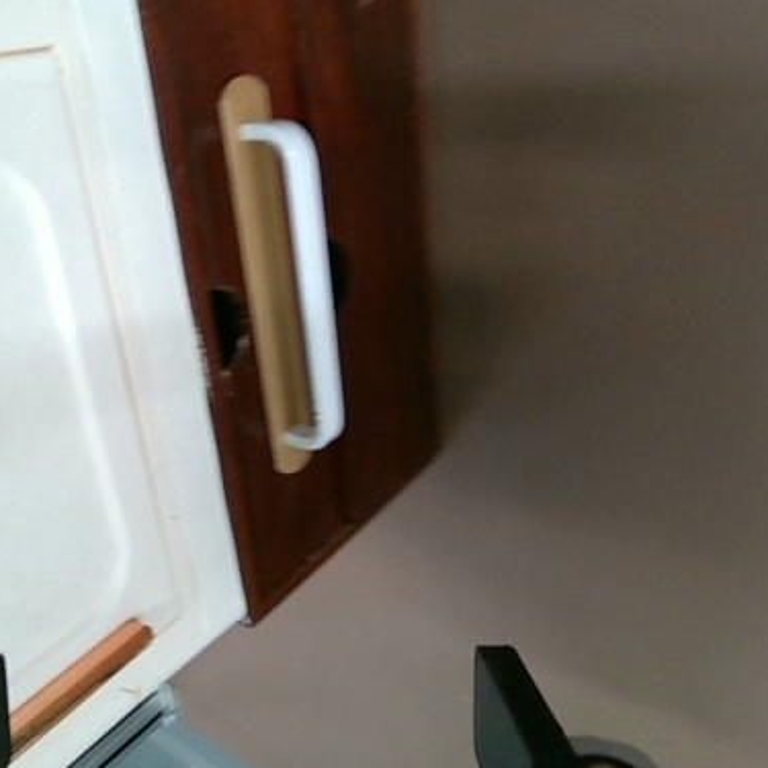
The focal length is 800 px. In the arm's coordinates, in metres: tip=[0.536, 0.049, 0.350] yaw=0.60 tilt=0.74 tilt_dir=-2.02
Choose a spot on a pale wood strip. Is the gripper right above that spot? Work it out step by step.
Pale wood strip: at (259, 277)
Spot straight below the gripper: (693, 202)
Gap right in the picture ≈ -0.159 m
Gap up in the picture ≈ -0.027 m
Picture right, in the arm's axes = (cos(yaw), sin(yaw)) = (cos(0.60), sin(0.60)) = (0.825, 0.565)
Picture up, in the arm's axes = (-sin(yaw), cos(yaw)) = (-0.565, 0.825)
Move = gap right × picture right + gap up × picture up = -0.159 × (0.825, 0.565) + (-0.027) × (-0.565, 0.825) = (-0.116, -0.112) m
Goal = tip + move = (0.536, 0.049) + (-0.116, -0.112) = (0.420, -0.063) m
Distance to move = √((-0.116)² + (-0.112)²) = 0.161 m
Lined up (within 0.02 m)? 0.161 ≥ 0.02, so no
